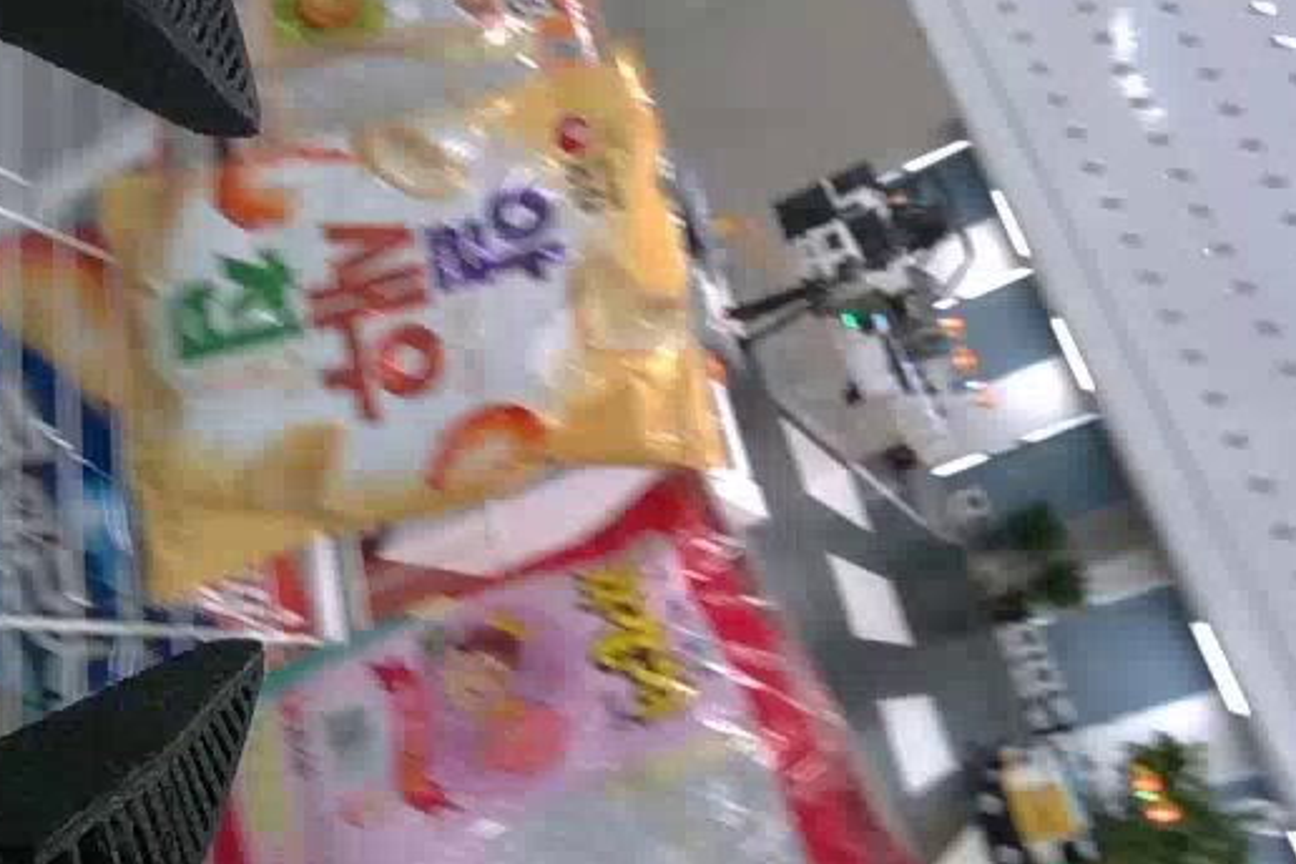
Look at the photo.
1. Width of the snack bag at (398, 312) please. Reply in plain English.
For the snack bag at (398, 312), the width is 0.223m.
